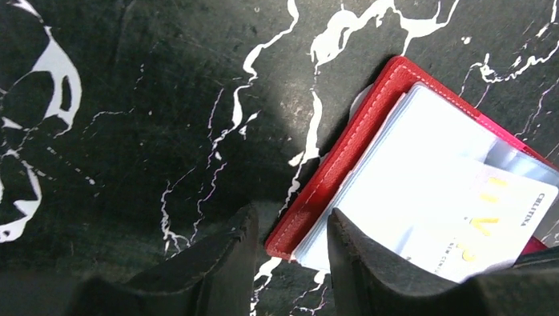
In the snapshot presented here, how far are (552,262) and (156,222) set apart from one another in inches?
7.24

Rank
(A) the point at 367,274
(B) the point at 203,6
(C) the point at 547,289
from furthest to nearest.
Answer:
(B) the point at 203,6 > (A) the point at 367,274 > (C) the point at 547,289

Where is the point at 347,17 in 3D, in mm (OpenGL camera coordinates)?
(23, 48, -119)

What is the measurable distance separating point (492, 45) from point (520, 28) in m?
0.014

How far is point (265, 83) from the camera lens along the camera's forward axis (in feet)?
0.406

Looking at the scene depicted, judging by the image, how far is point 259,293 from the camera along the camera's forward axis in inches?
7.13

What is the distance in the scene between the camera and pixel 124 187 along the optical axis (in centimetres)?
13.1

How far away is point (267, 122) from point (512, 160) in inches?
4.84

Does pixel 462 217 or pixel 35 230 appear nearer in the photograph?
pixel 35 230

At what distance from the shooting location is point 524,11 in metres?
0.135

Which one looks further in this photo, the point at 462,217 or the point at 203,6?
the point at 462,217

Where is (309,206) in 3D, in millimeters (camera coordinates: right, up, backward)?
(13, -21, -151)

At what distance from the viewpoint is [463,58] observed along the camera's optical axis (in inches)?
5.47

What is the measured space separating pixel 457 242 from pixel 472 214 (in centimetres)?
1.7

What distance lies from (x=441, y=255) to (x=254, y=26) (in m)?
0.144

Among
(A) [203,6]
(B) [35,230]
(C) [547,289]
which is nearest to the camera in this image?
(C) [547,289]

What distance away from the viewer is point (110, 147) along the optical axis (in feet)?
0.399

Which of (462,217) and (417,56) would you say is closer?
(417,56)

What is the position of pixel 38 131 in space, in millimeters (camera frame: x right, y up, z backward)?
(-77, 8, -113)

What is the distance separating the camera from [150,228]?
143mm

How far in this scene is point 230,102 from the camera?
124 millimetres

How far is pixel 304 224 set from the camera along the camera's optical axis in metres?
0.154

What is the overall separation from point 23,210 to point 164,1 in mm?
89
